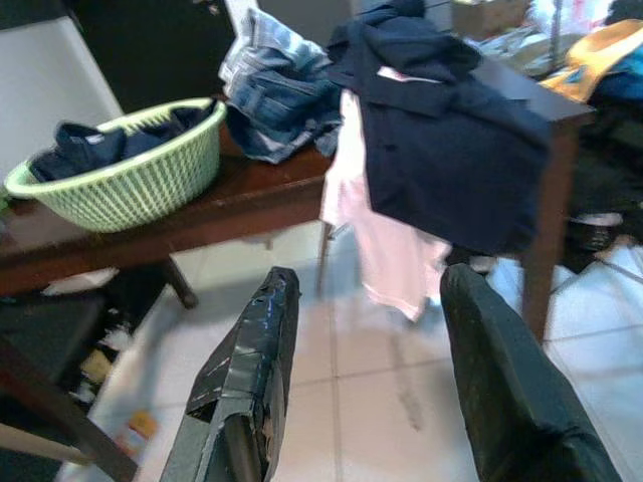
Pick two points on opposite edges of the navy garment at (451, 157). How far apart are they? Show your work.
Physical size ≈ 41.1 cm
Opposite edges: (331, 38), (531, 237)
Apparent size = sqrt((531 - 331)^2 + (237 - 38)^2) = 282 px
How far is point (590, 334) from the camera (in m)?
1.00
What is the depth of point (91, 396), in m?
1.18
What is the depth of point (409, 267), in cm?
56.4
